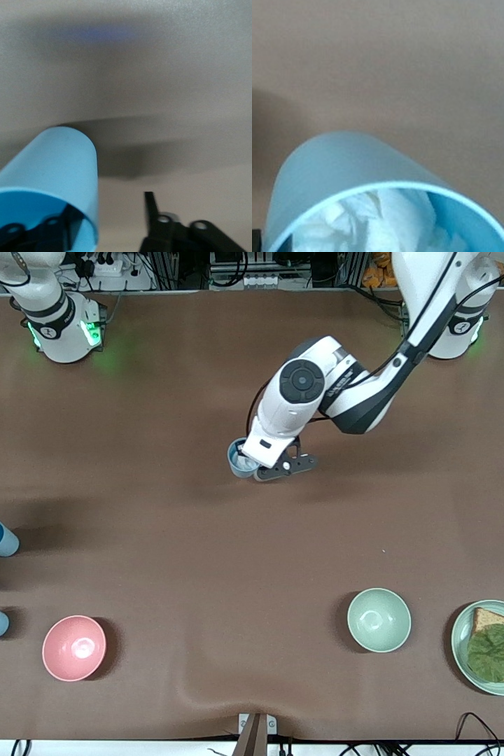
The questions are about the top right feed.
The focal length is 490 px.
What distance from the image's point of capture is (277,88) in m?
0.244

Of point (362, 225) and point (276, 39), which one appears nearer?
point (362, 225)

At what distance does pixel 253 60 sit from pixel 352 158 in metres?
0.089

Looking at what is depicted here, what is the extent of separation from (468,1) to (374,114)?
2.98 inches

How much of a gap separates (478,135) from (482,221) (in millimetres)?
125

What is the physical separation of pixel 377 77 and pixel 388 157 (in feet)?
0.241

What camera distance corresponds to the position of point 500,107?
0.941 ft

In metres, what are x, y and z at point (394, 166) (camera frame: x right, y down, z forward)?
(0.005, 0.014, 0.178)

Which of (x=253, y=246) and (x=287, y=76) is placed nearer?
(x=253, y=246)

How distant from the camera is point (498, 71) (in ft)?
0.910

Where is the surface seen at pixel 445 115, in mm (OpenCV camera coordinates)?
(36, -6, 278)

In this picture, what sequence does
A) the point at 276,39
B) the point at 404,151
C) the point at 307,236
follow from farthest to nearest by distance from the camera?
the point at 404,151
the point at 276,39
the point at 307,236

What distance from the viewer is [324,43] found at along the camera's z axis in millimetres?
243

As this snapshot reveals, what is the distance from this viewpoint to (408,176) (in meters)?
0.166

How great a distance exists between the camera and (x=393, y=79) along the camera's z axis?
26.1cm

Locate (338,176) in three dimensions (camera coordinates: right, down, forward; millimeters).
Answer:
(-13, 16, 154)

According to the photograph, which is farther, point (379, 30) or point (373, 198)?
point (379, 30)

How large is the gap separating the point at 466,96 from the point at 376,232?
117 millimetres

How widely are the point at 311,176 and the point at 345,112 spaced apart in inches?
3.97

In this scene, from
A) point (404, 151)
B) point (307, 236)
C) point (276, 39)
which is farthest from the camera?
point (404, 151)

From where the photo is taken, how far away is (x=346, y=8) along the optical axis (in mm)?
239

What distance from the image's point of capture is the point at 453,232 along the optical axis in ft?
0.620

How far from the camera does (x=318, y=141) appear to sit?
0.212 m
